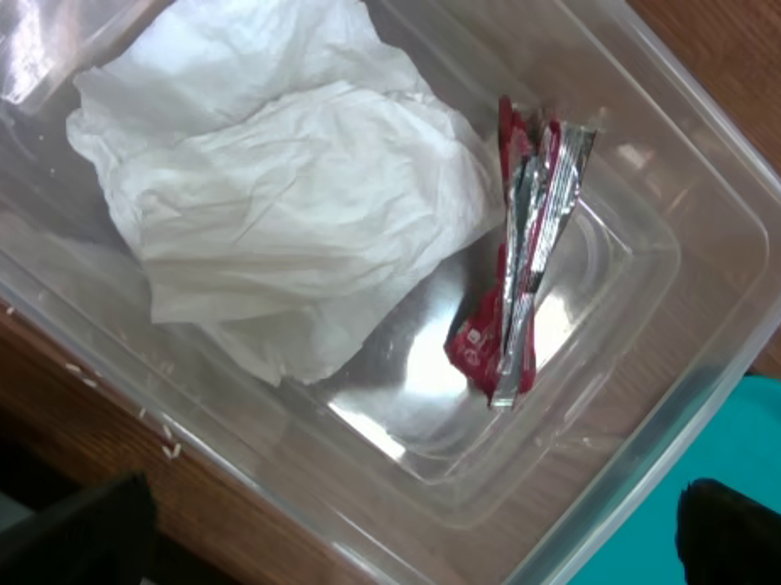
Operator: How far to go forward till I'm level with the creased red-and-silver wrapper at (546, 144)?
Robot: Approx. 128 millimeters
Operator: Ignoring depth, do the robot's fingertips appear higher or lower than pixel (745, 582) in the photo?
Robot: Higher
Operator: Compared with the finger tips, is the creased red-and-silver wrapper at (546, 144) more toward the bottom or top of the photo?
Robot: Top
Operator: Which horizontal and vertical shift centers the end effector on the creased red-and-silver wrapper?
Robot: Right by 45 millimeters, then up by 38 millimeters
